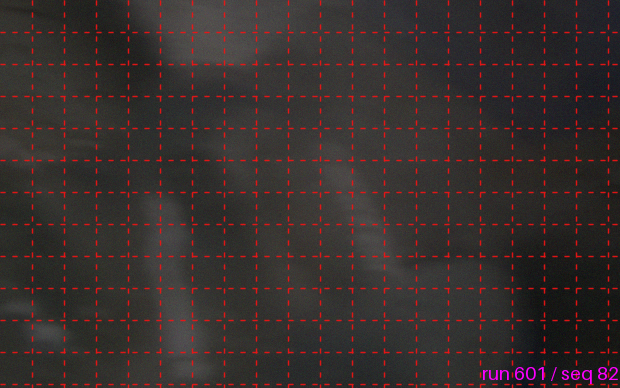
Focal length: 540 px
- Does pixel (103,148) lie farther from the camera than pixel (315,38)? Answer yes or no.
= yes
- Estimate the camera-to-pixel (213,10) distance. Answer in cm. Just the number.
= 10.6
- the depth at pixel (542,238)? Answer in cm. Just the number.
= 10.2
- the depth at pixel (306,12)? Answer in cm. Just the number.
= 10.1
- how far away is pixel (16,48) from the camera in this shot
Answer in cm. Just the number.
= 12.2
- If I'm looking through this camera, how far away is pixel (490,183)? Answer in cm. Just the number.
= 10.2
